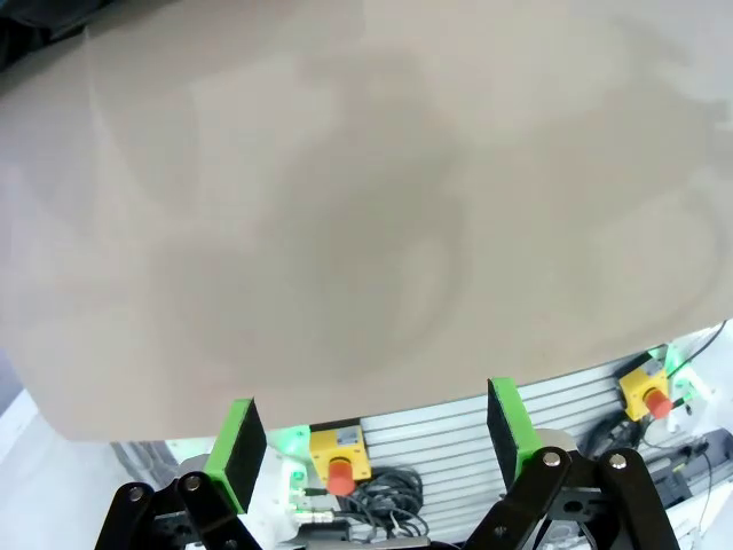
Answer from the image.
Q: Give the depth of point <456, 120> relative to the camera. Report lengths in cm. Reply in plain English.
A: The depth is 29.4 centimetres.
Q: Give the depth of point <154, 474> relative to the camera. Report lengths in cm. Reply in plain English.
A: The depth is 159.7 centimetres.
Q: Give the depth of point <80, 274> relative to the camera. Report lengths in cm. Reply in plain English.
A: The depth is 32.3 centimetres.
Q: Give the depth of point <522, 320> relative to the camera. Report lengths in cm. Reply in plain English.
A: The depth is 36.7 centimetres.
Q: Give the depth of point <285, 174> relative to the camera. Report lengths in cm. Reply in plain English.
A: The depth is 30.3 centimetres.
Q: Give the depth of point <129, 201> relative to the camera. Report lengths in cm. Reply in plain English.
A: The depth is 30.1 centimetres.
